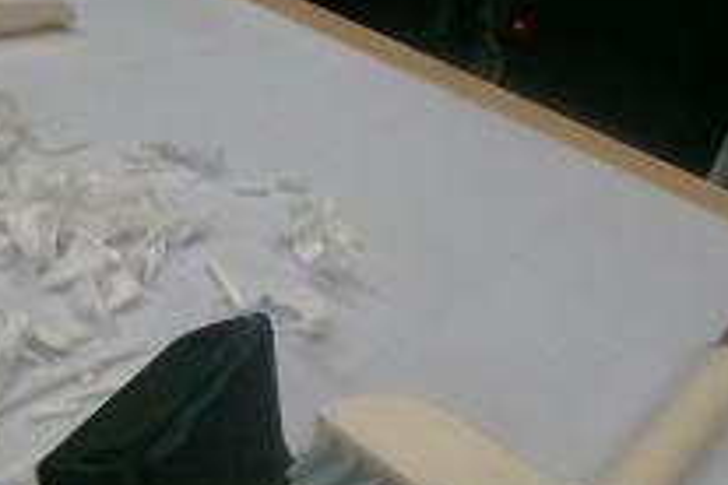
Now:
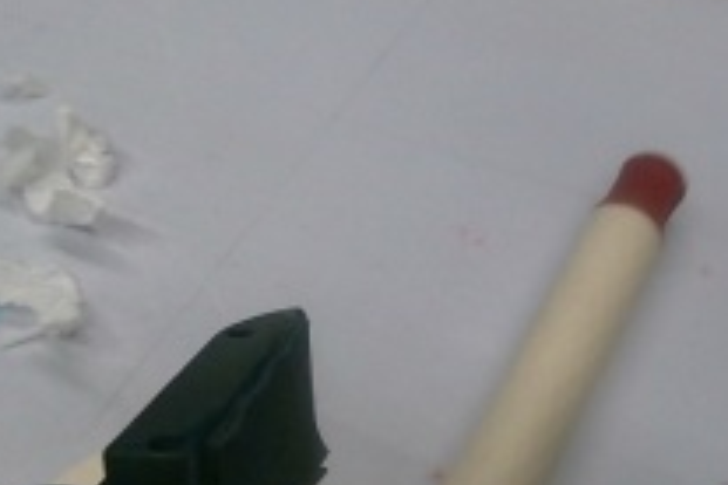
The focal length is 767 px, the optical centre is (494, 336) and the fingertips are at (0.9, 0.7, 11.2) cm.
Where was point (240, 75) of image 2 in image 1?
[445, 217]
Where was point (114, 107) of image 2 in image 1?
[354, 211]
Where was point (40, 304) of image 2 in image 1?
[303, 310]
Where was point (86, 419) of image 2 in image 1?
[323, 391]
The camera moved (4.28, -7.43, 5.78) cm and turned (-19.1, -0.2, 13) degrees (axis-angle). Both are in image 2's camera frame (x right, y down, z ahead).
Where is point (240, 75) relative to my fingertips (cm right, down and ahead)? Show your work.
In image 1: (445, 217)
Lens distortion: small
Without the rotation = (445, 217) rotated by (19.1, 0.2, -13) degrees = (382, -51)
Shift in x = 382 - 240 = 142 px
Pixels from centre = 382 - 494 = -112 px
Depth = (focal length × move right - pixels from centre × move ahead) / shift = (767 × 4.28 - (-112) × 5.78) / 142 = (3282.76 - (-647.36)) / 142 = 3930.12 / 142 = 27.7 cm
Right of the camera = (x - centre x) × depth / focal length = (240 - 494) × 27.7 / 767 = -9.2 cm
Down from the camera = (y - centre y) × depth / focal length = (75 - 336) × 27.7 / 767 = -9.4 cm
From the fingertips = (right, down, depth) - fingertips = (-9.2, -9.4, 27.7) - (0.9, 0.7, 11.2) = (-10.1, -10.1, 16.5) cm
Between the fingers? no
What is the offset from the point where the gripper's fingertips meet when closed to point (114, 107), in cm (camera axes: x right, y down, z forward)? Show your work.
In image 1: (354, 211)
Lens distortion: small
Without the rotation = (354, 211) rotated by (19.1, 0.2, -13) degrees = (283, -34)
Shift in x = 283 - 114 = 169 px
Pixels from centre = 283 - 494 = -211 px
Depth = (focal length × move right - pixels from centre × move ahead) / shift = (767 × 4.28 - (-211) × 5.78) / 169 = (3282.76 - (-1219.58)) / 169 = 4502.34 / 169 = 26.6 cm
Right of the camera = (x - centre x) × depth / focal length = (114 - 494) × 26.6 / 767 = -13.2 cm
Down from the camera = (y - centre y) × depth / focal length = (107 - 336) × 26.6 / 767 = -7.9 cm
From the fingertips = (right, down, depth) - fingertips = (-13.2, -7.9, 26.6) - (0.9, 0.7, 11.2) = (-14.1, -8.6, 15.4) cm
Between the fingers? no
